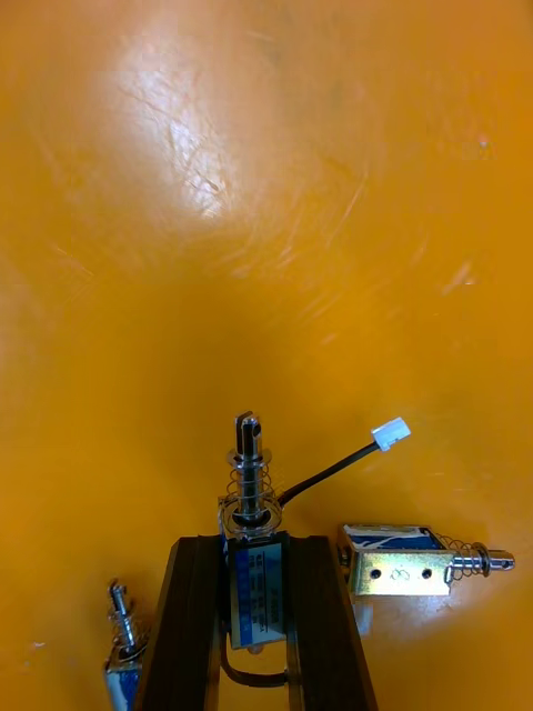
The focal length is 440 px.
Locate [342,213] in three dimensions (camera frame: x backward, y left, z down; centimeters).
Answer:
(-12.0, -2.4, -3.6)

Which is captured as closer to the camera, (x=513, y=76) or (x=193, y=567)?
(x=193, y=567)

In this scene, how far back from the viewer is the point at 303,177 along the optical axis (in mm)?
118

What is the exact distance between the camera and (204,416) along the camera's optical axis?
0.13 metres

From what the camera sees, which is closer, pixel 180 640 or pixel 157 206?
pixel 180 640

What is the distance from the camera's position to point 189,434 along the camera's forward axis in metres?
0.13

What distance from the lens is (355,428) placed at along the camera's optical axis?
13.1 cm

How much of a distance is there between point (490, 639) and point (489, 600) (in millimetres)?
15

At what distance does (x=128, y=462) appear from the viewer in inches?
5.07

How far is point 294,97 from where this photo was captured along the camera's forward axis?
115 mm

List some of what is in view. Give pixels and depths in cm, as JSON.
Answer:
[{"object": "white plug", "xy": [392, 433], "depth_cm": 13.1}]

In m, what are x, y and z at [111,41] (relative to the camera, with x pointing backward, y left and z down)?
(-0.110, 0.037, -0.078)

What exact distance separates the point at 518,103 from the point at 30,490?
0.18 m

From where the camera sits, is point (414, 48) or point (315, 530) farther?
point (315, 530)

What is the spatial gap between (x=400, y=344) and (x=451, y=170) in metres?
0.05

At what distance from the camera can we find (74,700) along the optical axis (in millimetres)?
140

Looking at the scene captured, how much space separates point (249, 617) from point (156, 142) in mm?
118

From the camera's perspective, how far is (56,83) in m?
0.11
